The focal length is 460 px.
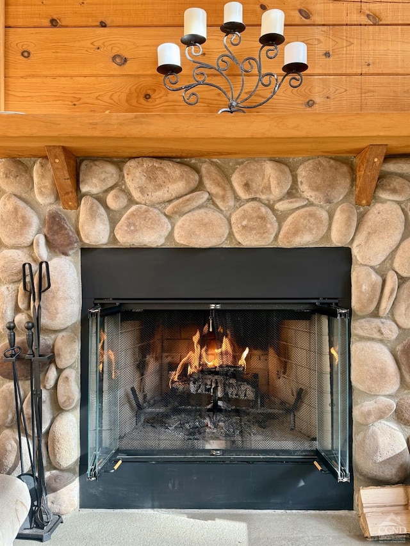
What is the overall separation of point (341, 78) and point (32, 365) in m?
1.74

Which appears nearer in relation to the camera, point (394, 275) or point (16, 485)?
point (16, 485)

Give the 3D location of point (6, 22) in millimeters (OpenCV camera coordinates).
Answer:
(-845, -1068, 1956)

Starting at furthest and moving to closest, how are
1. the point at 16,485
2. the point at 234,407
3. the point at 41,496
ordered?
the point at 234,407, the point at 41,496, the point at 16,485

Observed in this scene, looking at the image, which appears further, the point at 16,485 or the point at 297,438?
the point at 297,438

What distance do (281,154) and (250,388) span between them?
1039mm

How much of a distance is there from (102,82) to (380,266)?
55.3 inches

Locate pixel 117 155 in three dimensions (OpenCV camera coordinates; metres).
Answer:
(-0.36, -0.48, 1.88)

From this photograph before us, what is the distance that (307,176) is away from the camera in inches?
73.9

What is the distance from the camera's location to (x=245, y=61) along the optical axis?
181cm

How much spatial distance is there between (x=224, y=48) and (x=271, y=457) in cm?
176

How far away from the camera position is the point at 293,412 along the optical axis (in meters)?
2.07

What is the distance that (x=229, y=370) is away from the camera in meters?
2.08

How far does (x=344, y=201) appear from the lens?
6.24ft

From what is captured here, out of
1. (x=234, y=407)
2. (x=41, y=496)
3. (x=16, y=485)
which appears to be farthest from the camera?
(x=234, y=407)

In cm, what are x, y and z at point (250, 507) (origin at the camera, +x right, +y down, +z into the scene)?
(19, 99, 193)

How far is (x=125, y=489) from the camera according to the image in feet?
6.38

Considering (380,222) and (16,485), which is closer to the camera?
(16,485)

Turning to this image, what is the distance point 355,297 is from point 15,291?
4.65 feet

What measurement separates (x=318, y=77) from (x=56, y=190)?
3.92ft

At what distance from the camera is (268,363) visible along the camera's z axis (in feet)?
6.78

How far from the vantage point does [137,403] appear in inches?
82.7

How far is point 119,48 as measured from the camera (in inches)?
76.3
